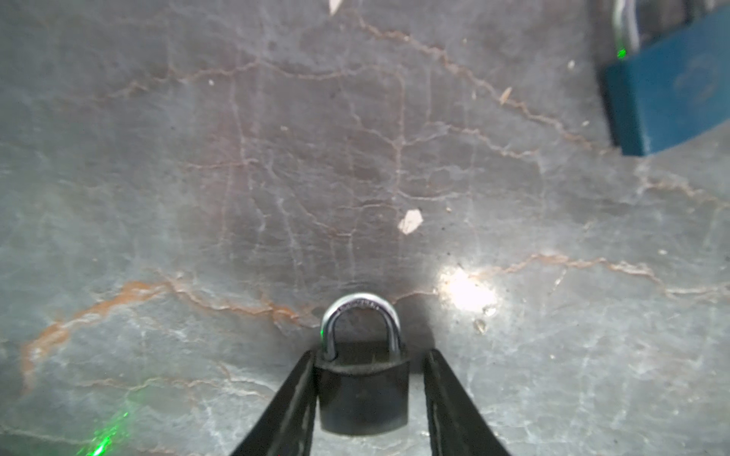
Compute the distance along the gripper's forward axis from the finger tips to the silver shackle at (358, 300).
0.5 cm
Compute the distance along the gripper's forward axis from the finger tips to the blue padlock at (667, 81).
0.6 cm
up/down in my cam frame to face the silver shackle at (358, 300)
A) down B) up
B
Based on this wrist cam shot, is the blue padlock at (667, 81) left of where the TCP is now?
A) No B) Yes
A
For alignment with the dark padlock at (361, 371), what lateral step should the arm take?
Left: 0.2 cm
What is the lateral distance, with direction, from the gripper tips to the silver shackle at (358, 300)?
Left: 0.3 cm
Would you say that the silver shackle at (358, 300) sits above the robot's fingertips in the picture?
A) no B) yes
B
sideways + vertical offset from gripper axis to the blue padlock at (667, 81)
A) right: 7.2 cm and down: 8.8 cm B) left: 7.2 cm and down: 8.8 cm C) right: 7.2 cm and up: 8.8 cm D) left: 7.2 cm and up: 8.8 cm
C
